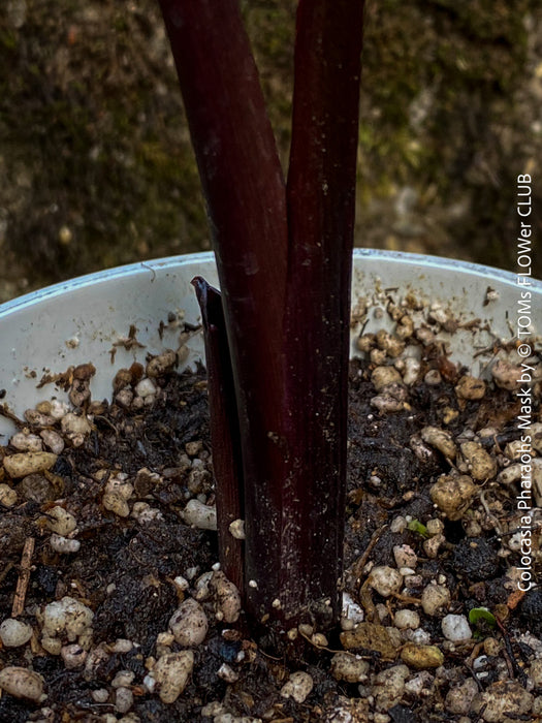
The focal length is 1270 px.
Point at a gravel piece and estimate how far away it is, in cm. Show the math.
Position in the image: (189, 624)
Endpoints: (189, 598), (189, 647)
Span in the image = 647 - 598 = 49 px
Physical span ~ 1.0 cm
Distance = focal length * physical span / span in the image = 1270 * 1.0 / 49 = 25.9 cm
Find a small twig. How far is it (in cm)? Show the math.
Position in the image: (23, 577)
Endpoints: (16, 617), (31, 537)
Span in the image = sqrt((31 - 16)**2 + (617 - 537)**2) = 81 px
Physical span ~ 1.8 cm
Distance = focal length * physical span / span in the image = 1270 * 1.8 / 81 = 28.2 cm
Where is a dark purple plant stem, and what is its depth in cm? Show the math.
Position in the image: (223, 431)
Endpoints: (198, 276), (238, 589)
Span in the image = sqrt((238 - 198)**2 + (589 - 276)**2) = 316 px
Physical span ~ 6.5 cm
Distance = focal length * physical span / span in the image = 1270 * 6.5 / 316 = 26.1 cm
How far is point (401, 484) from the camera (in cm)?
30.4
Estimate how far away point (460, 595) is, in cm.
28.3
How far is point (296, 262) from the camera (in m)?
0.237
